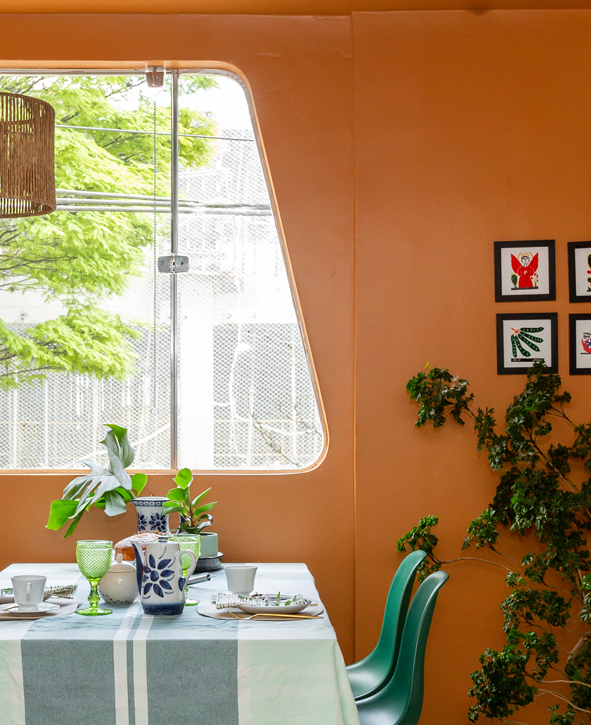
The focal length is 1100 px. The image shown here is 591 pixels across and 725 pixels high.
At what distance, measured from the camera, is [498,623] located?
4.25m

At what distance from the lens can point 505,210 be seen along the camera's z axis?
436 cm

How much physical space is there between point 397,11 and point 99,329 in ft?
5.70

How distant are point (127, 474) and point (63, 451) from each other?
40 cm

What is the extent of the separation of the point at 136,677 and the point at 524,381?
2151 millimetres

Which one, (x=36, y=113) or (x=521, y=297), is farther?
(x=521, y=297)

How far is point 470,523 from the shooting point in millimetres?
4176

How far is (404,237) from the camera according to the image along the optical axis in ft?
14.3

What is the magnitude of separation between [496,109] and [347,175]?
0.63 m

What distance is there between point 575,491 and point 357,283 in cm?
116

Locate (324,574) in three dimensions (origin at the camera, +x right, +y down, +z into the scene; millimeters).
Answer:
(113, 833, 4302)

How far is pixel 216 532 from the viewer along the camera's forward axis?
4.32m

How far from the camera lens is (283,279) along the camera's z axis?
451 cm

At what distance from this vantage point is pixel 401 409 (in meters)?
4.31

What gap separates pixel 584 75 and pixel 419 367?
1.31 metres

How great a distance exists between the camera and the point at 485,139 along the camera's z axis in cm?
438

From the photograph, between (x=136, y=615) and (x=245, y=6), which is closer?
(x=136, y=615)

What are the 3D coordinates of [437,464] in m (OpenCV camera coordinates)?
(0.55, 0.40, 4.29)

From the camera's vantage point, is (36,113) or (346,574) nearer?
(36,113)

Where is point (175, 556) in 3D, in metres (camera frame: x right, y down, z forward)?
(-0.35, 0.57, 3.18)

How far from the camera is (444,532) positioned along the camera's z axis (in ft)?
14.0
